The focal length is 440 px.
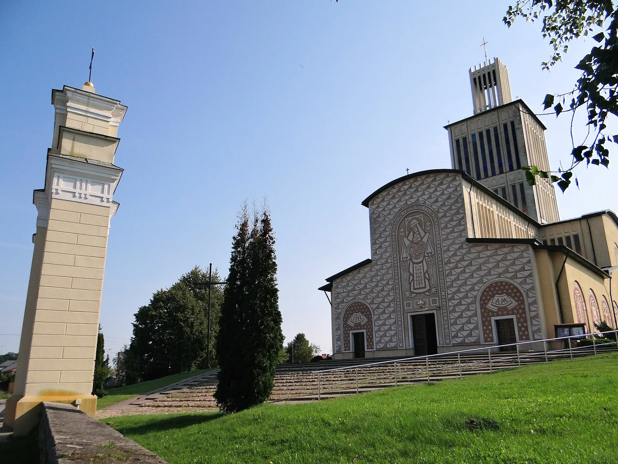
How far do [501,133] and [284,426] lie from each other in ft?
149

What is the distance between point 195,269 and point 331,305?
102 ft

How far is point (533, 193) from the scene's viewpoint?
4300 centimetres

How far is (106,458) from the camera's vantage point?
318 cm

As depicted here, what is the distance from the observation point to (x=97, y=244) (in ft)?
28.1

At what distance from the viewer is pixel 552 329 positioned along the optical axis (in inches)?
830

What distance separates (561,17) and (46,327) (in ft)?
30.4

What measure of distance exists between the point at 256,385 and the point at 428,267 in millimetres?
16290

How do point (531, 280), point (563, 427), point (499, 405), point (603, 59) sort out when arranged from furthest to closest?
point (531, 280), point (499, 405), point (563, 427), point (603, 59)

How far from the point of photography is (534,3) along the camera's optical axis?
16.3ft

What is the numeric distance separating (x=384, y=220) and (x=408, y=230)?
6.15 feet

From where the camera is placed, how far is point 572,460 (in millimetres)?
4492

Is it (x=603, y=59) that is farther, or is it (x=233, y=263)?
(x=233, y=263)

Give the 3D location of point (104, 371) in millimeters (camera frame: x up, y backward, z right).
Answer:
(-7070, -22141, -10341)

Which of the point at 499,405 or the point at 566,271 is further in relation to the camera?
the point at 566,271

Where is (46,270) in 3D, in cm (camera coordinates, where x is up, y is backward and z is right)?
(-69, -795, -478)

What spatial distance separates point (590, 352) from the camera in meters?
16.6

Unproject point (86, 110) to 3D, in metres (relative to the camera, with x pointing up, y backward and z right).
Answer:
(2.54, -9.12, -4.64)

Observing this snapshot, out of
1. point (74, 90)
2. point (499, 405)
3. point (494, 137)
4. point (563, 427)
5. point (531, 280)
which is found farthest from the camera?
point (494, 137)

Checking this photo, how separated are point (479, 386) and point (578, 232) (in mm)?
30373

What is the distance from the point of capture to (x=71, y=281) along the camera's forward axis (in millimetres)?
8102

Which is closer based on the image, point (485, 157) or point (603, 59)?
point (603, 59)

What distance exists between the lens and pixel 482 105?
51438 millimetres
